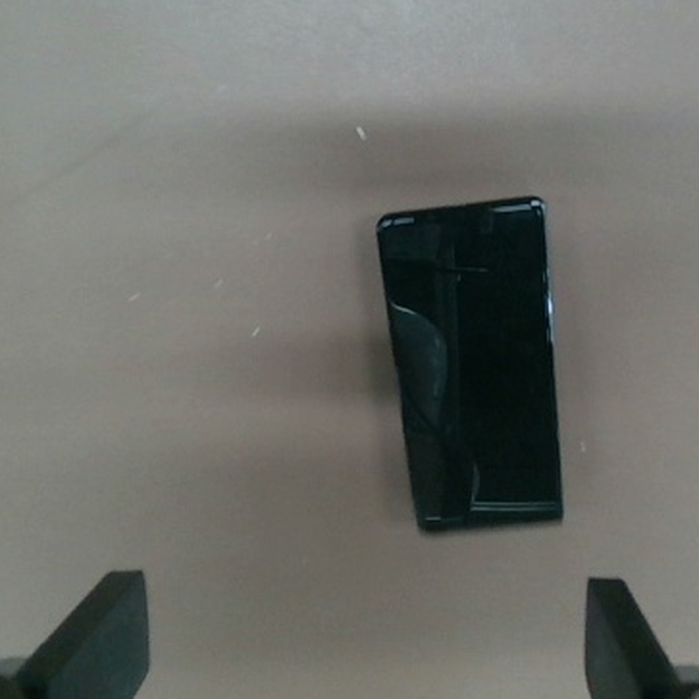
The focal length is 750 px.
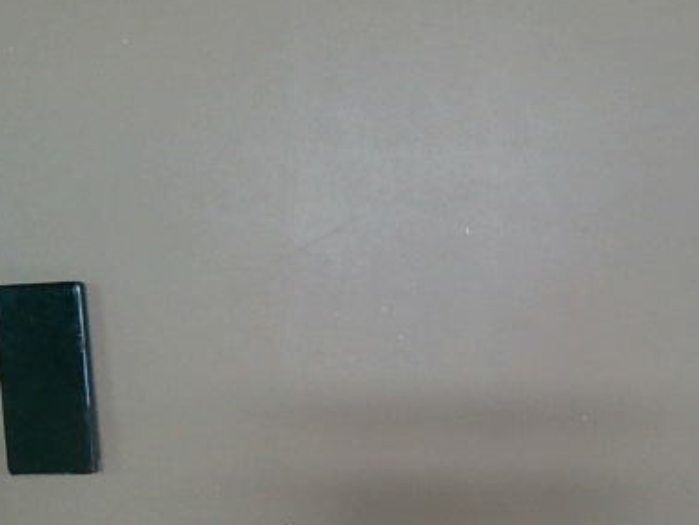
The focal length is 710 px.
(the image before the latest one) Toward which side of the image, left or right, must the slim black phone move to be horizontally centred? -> Left.
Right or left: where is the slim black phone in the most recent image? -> Left.
